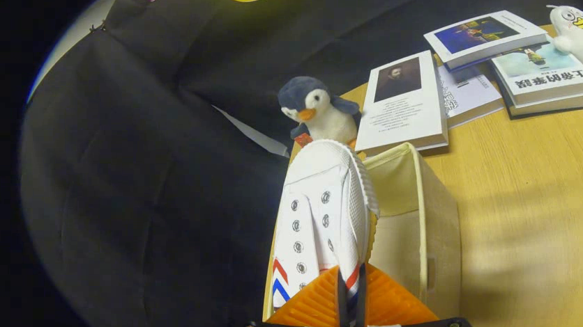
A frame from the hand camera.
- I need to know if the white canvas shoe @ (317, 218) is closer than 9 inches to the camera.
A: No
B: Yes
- B
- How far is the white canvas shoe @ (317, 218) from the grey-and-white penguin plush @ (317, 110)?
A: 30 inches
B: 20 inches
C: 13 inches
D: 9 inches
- C
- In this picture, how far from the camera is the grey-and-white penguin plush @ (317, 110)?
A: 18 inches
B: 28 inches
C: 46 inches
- A
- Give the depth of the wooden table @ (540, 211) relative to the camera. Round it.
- 6 inches.
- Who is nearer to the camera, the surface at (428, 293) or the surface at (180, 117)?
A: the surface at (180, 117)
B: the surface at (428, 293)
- B
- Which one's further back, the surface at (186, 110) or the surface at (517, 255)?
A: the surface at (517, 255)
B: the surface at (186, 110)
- B
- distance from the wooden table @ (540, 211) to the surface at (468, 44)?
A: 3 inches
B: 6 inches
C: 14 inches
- C
